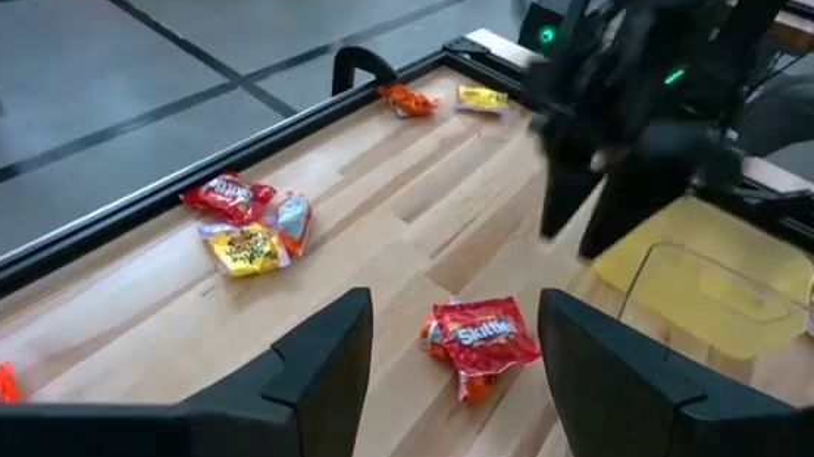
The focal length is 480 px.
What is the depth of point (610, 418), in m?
0.075
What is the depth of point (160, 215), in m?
0.470
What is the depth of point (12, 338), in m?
0.362
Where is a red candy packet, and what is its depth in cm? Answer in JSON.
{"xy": [232, 199], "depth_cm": 47.5}
